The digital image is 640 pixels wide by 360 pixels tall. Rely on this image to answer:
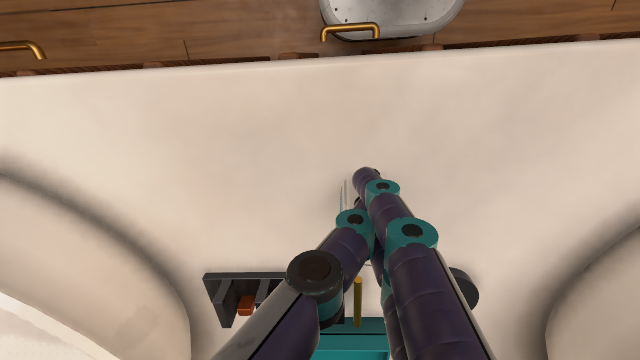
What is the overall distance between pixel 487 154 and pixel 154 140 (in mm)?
392

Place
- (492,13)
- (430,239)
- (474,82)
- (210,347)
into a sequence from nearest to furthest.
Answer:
(430,239), (474,82), (210,347), (492,13)

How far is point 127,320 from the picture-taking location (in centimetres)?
29.6

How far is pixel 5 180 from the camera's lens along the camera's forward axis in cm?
31.1

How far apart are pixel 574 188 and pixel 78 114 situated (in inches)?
23.43

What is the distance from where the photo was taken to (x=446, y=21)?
2.400 ft

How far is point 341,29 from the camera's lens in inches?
17.95

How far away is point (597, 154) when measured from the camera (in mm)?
278

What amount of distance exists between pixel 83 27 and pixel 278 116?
1.277 meters

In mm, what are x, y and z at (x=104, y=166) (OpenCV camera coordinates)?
(-273, -17, 309)

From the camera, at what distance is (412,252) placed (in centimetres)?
6.5

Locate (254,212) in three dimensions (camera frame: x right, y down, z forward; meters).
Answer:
(-0.090, 0.044, 0.333)

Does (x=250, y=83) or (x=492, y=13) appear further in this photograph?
(x=492, y=13)

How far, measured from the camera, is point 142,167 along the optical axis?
30.7 centimetres

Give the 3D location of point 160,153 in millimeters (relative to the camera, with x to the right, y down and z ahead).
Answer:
(-195, -32, 298)

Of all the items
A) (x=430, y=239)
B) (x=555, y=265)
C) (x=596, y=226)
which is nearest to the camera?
(x=430, y=239)

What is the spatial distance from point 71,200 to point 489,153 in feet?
1.784

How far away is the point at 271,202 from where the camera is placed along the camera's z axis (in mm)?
325

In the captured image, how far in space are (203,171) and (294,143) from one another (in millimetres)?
123

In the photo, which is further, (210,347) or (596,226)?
(210,347)

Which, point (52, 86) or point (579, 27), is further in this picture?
point (579, 27)

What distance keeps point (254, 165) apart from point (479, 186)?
0.280m

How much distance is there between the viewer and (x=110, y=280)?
0.302 meters
